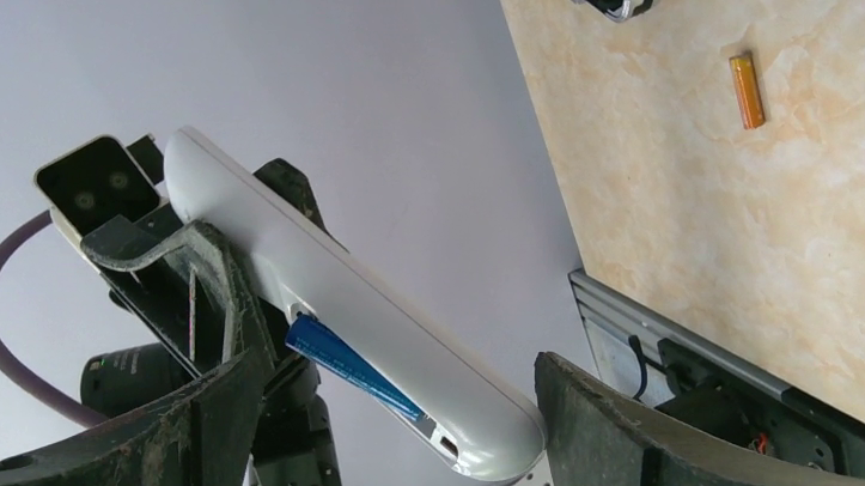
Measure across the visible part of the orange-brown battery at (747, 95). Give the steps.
Real size ≈ 4.3 cm
Endpoints: (739, 55), (755, 128)
Size in the image = √((755 − 739)² + (128 − 55)²) = 75 px
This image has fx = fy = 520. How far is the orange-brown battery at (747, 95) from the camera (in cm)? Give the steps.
Depth = focal length × real size ÷ size in the image = 520 × 4.3 ÷ 75 = 29.8 cm
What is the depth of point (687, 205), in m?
0.410
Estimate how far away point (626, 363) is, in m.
0.660
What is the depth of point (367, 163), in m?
0.645
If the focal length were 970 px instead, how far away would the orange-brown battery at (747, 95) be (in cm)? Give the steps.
Depth = focal length × real size ÷ size in the image = 970 × 4.3 ÷ 75 = 55.6 cm
